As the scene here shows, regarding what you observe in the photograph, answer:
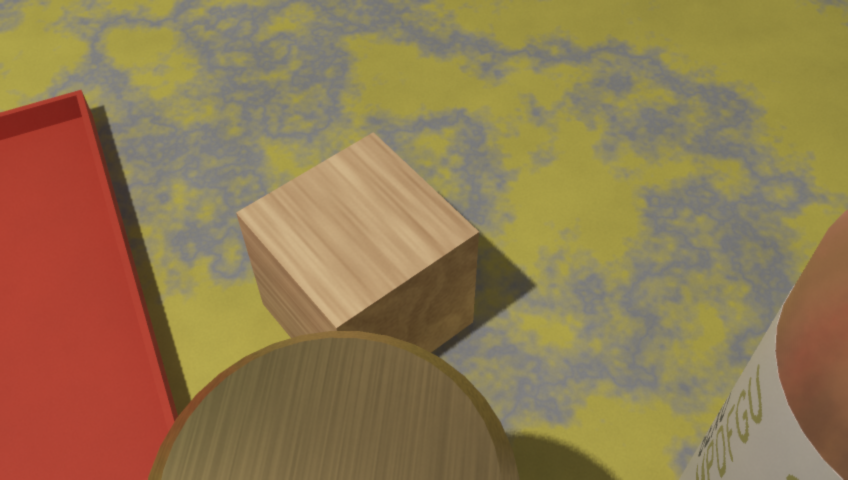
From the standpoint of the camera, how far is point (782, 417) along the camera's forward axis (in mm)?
173

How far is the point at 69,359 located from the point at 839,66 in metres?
0.34

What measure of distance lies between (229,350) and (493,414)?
155 mm

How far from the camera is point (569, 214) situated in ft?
1.14

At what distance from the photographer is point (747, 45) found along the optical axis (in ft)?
1.33

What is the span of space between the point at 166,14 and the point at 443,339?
22.0 cm

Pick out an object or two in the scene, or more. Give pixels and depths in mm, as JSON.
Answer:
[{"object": "cube", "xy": [363, 250], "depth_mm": 273}]

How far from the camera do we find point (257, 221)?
0.28 meters

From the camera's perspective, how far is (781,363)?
0.567 feet

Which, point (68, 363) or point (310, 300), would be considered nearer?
point (310, 300)

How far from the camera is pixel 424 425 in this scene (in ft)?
0.59

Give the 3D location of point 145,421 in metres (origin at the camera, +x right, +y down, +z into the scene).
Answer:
(-0.092, 0.060, 0.296)

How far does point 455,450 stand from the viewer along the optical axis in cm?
17.5

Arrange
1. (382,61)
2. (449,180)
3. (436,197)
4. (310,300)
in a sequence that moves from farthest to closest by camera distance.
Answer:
(382,61), (449,180), (436,197), (310,300)

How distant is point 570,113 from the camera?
1.249 ft

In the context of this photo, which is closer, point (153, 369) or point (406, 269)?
point (406, 269)

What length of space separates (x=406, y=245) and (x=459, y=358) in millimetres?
58

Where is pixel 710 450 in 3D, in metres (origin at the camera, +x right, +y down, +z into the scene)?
(0.071, 0.052, 0.219)
